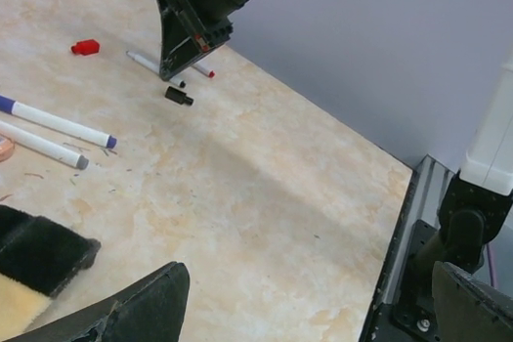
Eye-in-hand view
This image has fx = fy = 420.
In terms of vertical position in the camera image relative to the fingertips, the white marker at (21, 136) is further up.
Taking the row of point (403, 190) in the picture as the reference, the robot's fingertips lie below it.
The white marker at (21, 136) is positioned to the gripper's left.
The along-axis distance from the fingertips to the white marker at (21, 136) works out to 21.5 cm.
